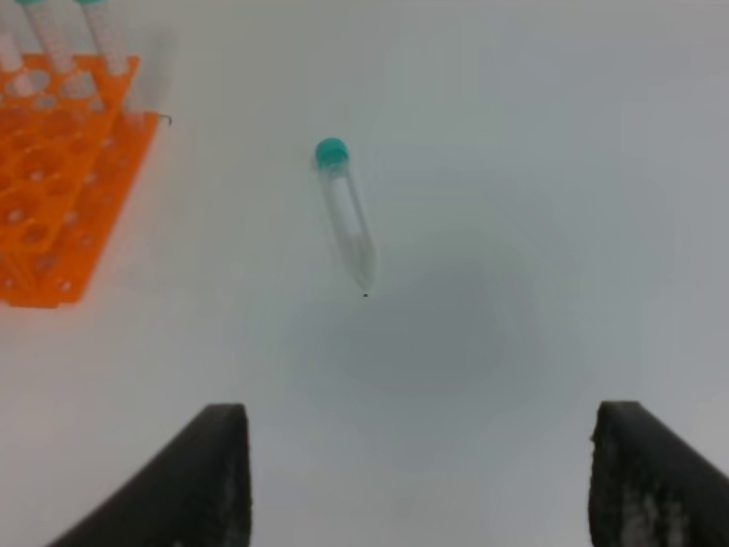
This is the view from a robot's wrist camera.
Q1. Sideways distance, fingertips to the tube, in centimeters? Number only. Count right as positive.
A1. -2.2

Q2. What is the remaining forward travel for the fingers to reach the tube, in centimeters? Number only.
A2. 38.0

